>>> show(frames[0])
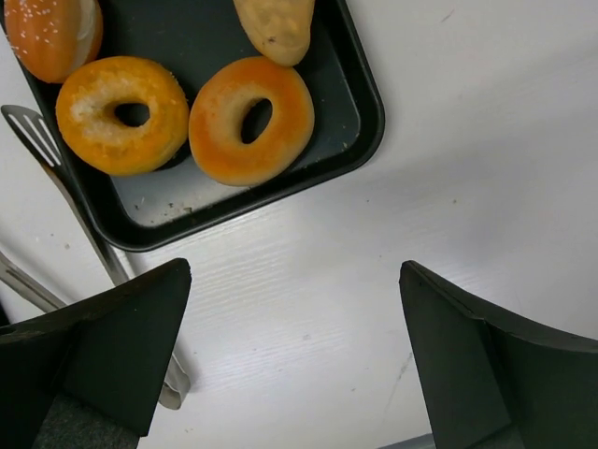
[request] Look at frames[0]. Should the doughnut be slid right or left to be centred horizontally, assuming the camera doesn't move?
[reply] right
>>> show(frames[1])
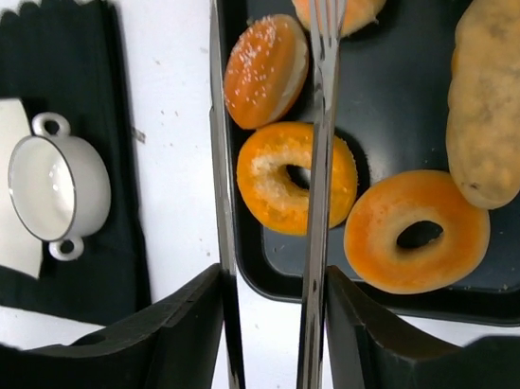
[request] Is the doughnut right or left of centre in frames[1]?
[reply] right
